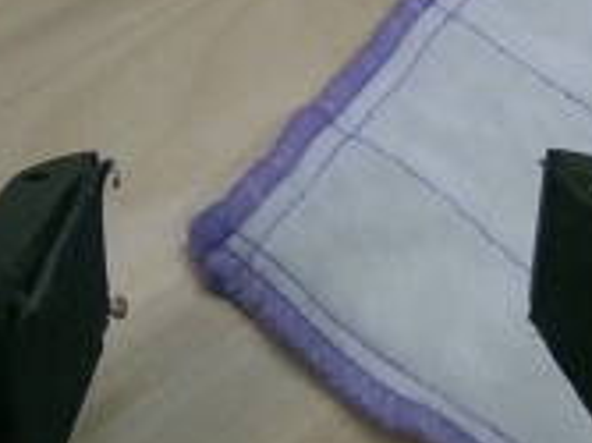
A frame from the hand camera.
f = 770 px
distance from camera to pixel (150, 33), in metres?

Pixel (150, 33) is at a depth of 0.159 metres.

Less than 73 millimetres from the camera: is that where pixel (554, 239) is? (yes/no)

no

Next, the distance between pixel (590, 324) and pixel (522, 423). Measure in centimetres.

Pixel (522, 423) lies at a distance from pixel (590, 324) of about 5.4 centimetres.

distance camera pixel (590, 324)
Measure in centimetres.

Along the camera's viewing axis, pixel (590, 324) is 9.1 centimetres out.

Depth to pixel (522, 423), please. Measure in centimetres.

The camera sees pixel (522, 423) at a depth of 13.9 centimetres.

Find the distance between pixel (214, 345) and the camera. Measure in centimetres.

Relative to the camera, pixel (214, 345) sits at a depth of 13.4 centimetres.

